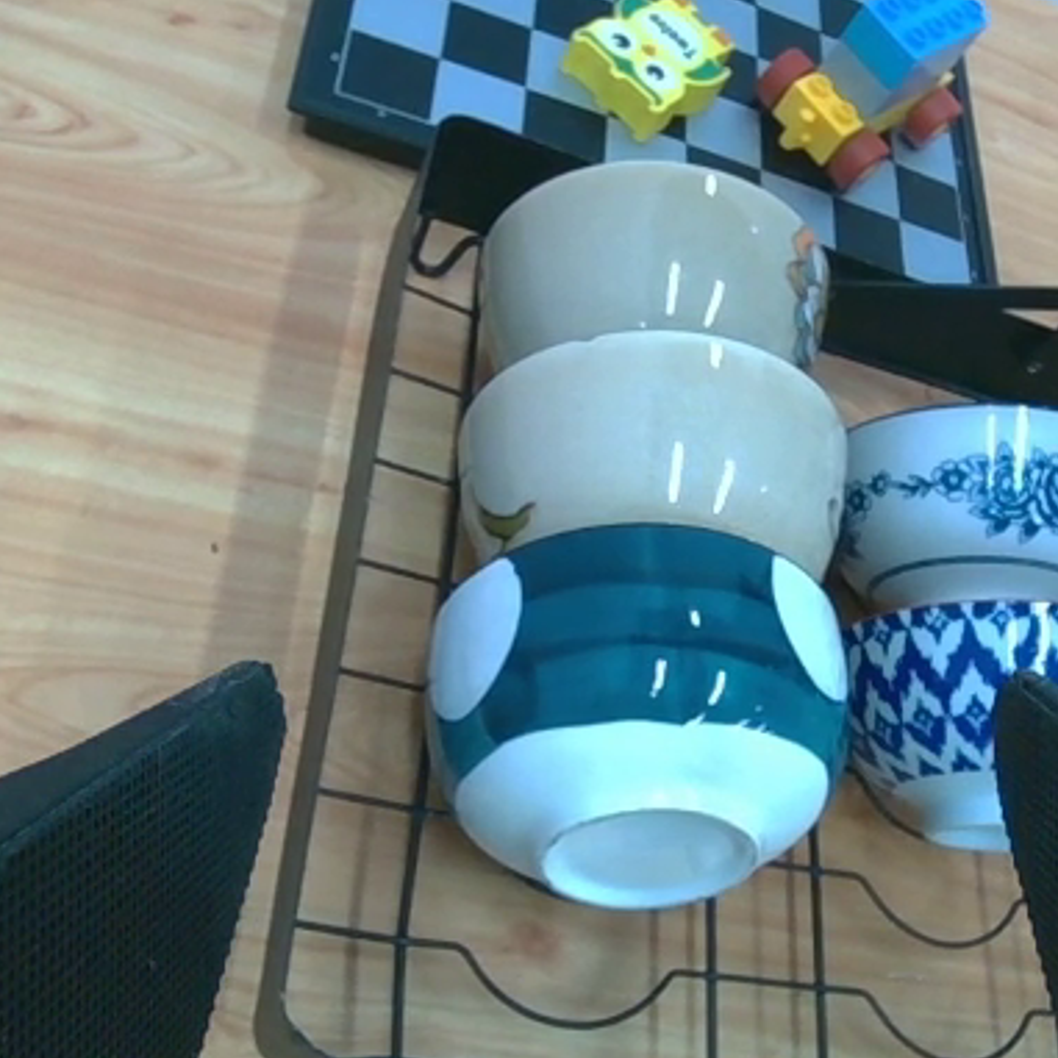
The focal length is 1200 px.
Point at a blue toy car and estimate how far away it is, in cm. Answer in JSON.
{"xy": [867, 68], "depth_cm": 50.3}
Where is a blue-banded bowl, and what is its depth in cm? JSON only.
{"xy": [637, 701], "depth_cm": 27.3}
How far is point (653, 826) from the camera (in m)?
0.286
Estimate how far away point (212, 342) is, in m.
0.400
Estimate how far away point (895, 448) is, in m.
0.375
